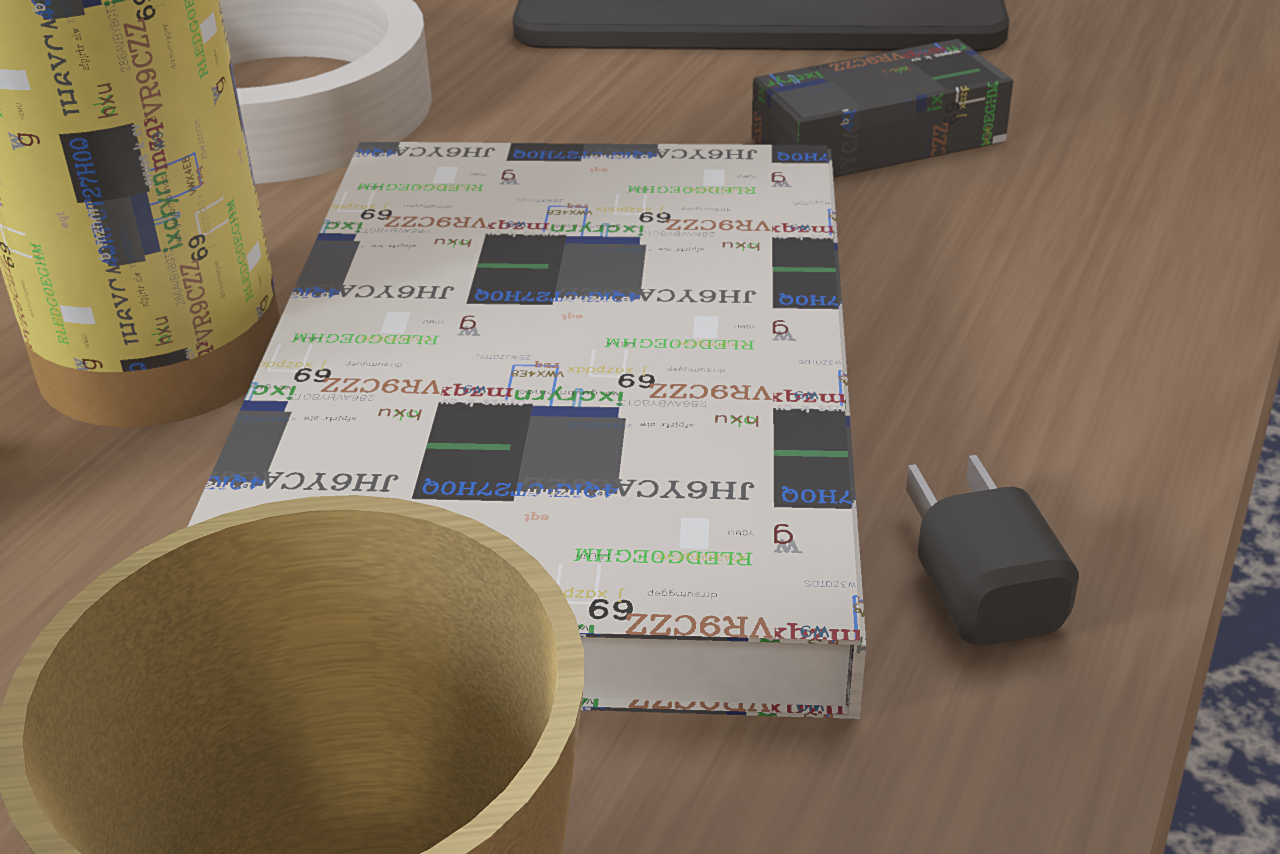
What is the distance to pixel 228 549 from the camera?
8.11 inches

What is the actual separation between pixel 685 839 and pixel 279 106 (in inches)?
9.98

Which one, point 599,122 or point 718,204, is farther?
point 599,122

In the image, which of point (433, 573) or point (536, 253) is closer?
point (433, 573)

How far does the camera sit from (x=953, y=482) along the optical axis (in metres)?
0.328

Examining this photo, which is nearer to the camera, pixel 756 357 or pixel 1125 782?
pixel 1125 782

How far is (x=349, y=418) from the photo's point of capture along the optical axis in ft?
1.045

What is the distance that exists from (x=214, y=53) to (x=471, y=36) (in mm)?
205

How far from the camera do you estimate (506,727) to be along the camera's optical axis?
0.694 ft

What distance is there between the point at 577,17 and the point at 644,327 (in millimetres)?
199

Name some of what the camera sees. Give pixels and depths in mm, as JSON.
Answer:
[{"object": "book", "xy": [594, 398], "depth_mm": 322}, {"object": "box", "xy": [886, 106], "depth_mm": 427}]

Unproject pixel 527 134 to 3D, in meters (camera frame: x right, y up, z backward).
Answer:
(-0.033, 0.085, -0.460)

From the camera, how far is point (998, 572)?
0.279 meters

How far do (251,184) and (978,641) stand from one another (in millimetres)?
184

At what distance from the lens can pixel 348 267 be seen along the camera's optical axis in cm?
36.6

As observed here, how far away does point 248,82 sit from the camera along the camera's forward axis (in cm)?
49.4

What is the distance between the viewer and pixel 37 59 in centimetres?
29.8

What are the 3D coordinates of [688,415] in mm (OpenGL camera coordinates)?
(10, 2, -317)
